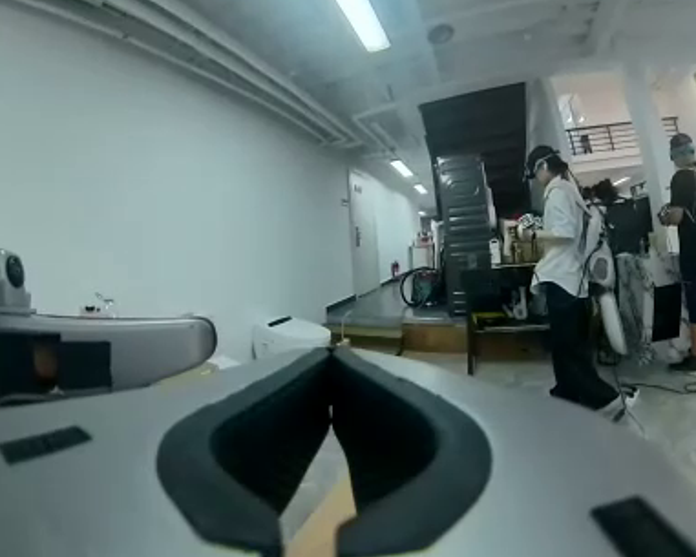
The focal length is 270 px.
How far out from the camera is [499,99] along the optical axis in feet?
7.994

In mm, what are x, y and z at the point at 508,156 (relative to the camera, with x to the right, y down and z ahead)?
(2100, -1477, 3037)

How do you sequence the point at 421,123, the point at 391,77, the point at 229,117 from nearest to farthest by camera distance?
the point at 229,117
the point at 391,77
the point at 421,123

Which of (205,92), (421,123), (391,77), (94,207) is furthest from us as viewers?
(421,123)

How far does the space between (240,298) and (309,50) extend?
7.150 feet

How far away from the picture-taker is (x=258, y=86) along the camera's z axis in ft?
6.454

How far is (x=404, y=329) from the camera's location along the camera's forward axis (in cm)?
276.1

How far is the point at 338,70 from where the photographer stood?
2144 mm

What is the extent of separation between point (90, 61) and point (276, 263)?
6.870 ft

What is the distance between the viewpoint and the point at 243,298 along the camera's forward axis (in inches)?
83.68

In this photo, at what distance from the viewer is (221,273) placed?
191.8 cm

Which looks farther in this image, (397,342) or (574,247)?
(397,342)

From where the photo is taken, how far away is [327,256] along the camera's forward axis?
338.6 cm

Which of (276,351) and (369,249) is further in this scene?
(369,249)

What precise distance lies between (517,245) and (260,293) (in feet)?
7.411

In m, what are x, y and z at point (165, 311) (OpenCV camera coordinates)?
(-1.106, 0.242, 1.512)

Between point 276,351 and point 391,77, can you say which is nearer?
point 276,351

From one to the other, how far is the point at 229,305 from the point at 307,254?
3.847ft

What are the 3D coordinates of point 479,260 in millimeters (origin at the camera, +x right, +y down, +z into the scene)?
(1189, -134, 2389)

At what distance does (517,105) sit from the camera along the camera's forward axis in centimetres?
243.0

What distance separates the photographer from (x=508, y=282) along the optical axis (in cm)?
222.4

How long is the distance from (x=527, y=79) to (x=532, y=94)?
0.476 metres

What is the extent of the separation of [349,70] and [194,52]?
1448mm
